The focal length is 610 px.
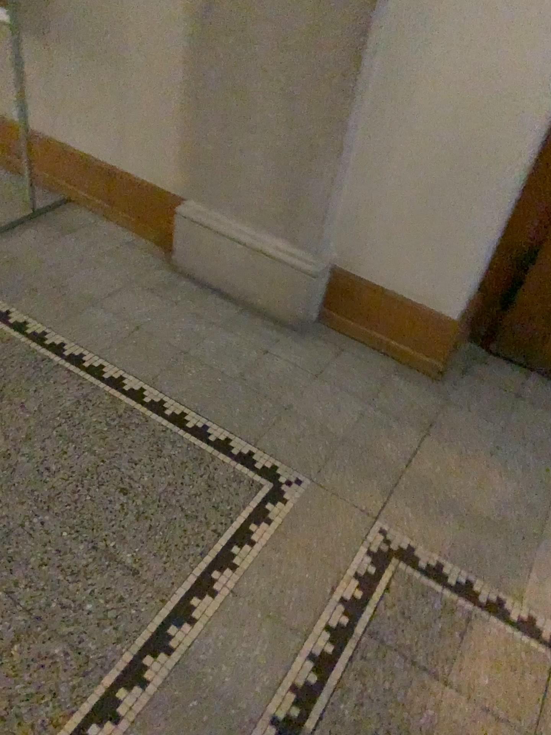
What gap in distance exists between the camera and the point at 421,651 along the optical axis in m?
1.37

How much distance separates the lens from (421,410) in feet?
6.61

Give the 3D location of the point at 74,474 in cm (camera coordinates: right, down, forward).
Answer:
(-52, 30, 159)

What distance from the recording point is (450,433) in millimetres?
1953

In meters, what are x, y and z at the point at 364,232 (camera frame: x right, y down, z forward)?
(0.31, -0.43, 2.06)

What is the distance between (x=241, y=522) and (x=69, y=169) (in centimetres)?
179

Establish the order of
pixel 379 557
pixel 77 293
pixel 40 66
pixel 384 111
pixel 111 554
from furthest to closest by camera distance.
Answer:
1. pixel 40 66
2. pixel 77 293
3. pixel 384 111
4. pixel 379 557
5. pixel 111 554

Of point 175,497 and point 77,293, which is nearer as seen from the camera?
point 175,497

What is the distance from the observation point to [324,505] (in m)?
1.65

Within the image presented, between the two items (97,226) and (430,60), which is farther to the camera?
(97,226)

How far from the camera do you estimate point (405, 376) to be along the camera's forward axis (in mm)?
2146

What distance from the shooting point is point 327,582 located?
1.47m

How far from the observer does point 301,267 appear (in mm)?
2104

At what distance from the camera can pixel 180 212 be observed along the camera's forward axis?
2279 millimetres

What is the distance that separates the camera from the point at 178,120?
219 cm

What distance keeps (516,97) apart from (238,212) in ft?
3.11

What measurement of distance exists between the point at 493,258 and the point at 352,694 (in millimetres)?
1472

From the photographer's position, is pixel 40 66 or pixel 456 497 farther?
pixel 40 66

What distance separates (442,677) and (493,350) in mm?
1287

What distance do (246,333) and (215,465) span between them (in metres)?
0.63

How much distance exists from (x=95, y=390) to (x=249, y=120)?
98cm

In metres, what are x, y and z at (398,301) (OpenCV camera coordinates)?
(0.43, -0.20, 2.11)

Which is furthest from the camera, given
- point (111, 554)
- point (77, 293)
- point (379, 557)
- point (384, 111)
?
point (77, 293)
